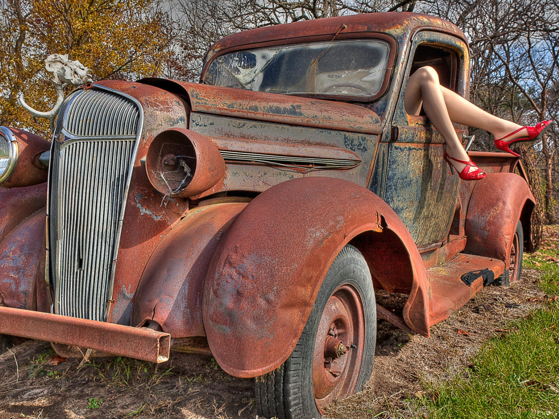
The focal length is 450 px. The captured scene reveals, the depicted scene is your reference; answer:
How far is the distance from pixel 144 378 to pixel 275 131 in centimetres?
150

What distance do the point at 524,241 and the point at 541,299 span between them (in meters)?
1.06

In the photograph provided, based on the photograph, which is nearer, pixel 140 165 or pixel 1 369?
pixel 140 165

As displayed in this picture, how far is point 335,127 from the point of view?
2.61 m

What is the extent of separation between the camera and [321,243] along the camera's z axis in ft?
5.62

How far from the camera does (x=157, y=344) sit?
1.54 meters

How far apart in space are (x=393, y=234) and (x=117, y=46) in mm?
14149

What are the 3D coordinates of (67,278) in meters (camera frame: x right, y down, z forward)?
(-0.94, 0.31, 1.95)

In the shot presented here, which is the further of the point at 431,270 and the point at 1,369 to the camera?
the point at 431,270

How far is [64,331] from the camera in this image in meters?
1.69

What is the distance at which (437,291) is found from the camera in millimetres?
2787

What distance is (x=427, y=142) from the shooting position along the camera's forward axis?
10.4ft

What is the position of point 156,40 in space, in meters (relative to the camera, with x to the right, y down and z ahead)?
(-4.09, -5.64, 14.80)

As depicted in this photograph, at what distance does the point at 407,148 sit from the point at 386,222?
109cm

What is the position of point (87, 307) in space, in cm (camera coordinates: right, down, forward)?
(-82, 42, 189)

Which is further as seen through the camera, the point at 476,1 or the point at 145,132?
the point at 476,1

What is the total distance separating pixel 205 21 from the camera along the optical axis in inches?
520

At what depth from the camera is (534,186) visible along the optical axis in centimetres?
563

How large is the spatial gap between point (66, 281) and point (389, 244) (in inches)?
59.7

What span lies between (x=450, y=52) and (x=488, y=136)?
861 cm

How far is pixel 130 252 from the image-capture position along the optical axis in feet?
6.22

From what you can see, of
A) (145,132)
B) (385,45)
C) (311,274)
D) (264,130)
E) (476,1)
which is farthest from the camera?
(476,1)

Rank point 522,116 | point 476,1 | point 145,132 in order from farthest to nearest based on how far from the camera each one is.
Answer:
point 522,116 > point 476,1 > point 145,132
